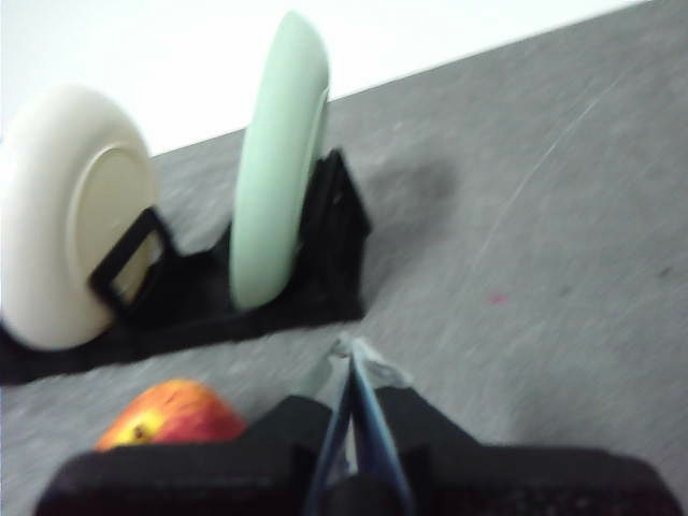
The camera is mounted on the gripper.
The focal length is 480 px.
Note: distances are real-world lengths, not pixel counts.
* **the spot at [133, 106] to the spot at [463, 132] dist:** 57.3cm
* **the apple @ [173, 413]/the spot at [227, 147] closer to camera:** the apple @ [173, 413]
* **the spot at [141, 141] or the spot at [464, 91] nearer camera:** the spot at [141, 141]
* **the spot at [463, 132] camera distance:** 49.1cm
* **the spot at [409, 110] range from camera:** 59.2cm
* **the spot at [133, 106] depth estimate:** 79.7cm
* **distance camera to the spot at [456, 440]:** 8.0cm
